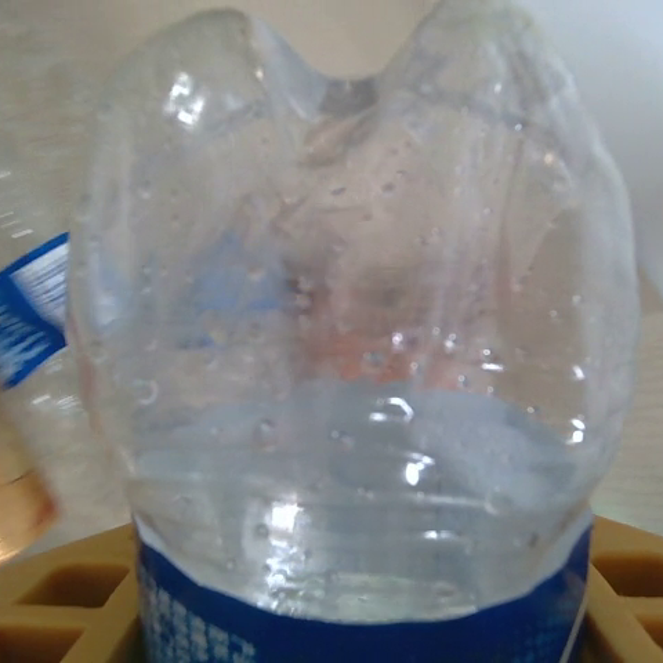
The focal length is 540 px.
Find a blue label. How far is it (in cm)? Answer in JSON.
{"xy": [8, 316], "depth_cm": 20.8}
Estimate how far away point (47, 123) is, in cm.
27.0
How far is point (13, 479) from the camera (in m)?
0.188
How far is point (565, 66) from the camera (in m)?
0.571
